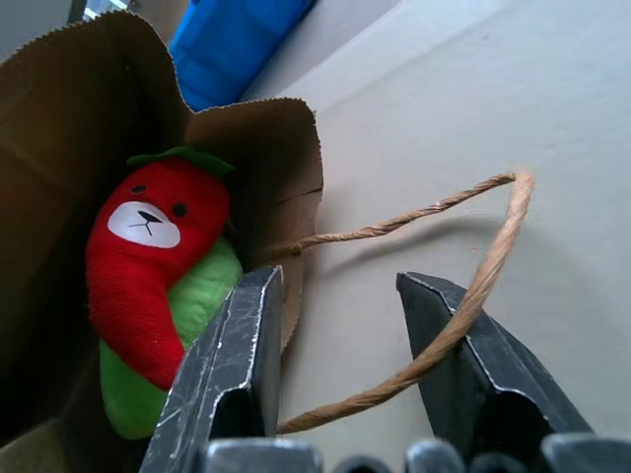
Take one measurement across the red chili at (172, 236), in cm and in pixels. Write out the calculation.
Real span ≈ 10.0 cm
Edge pixels: (99, 369), (217, 158)
Span in pixels = √((217 − 99)² + (369 − 158)²) = 242 px
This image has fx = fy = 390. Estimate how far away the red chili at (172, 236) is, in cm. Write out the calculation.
Distance = focal length × real span ÷ span in pixels = 390 × 10.0 ÷ 242 = 16.1 cm
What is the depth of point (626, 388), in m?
0.081
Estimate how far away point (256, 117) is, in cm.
16.8
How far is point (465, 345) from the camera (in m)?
0.068
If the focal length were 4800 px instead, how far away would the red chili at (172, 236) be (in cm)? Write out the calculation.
Distance = focal length × real span ÷ span in pixels = 4800 × 10.0 ÷ 242 = 198.3 cm
